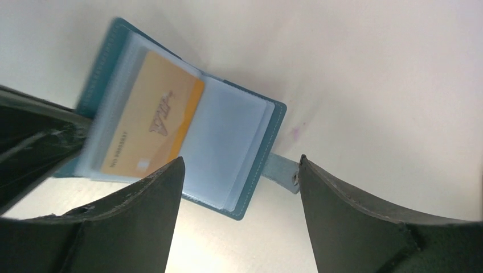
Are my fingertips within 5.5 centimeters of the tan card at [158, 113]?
No.
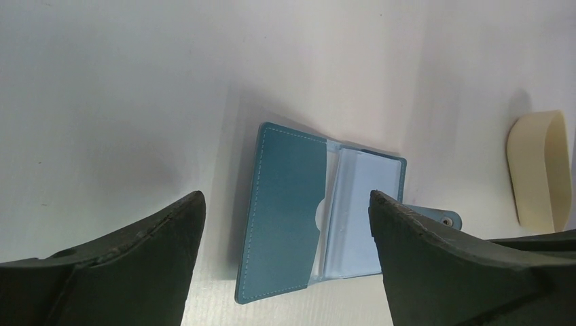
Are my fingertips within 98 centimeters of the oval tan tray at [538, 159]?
Yes.
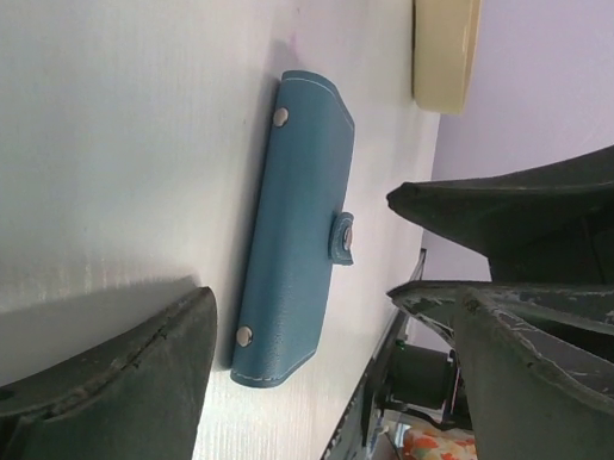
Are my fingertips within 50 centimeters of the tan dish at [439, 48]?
Yes.
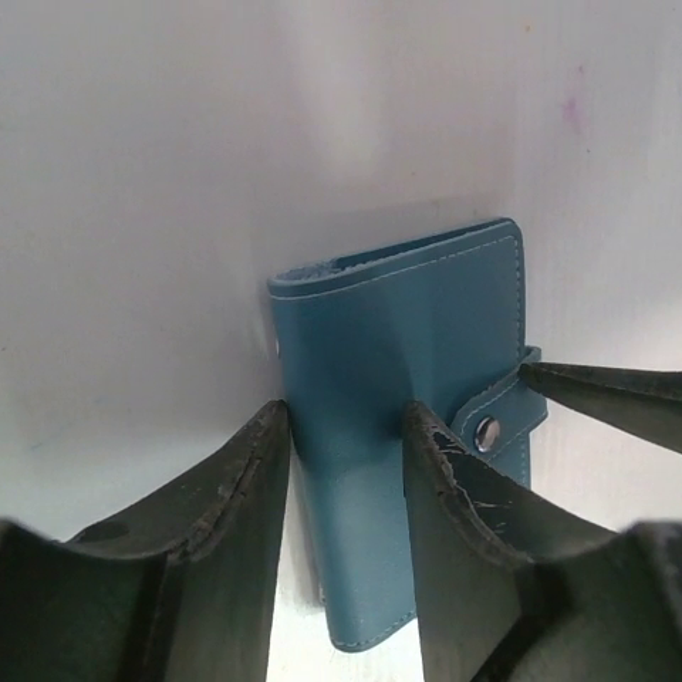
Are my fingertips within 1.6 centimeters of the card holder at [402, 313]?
No.
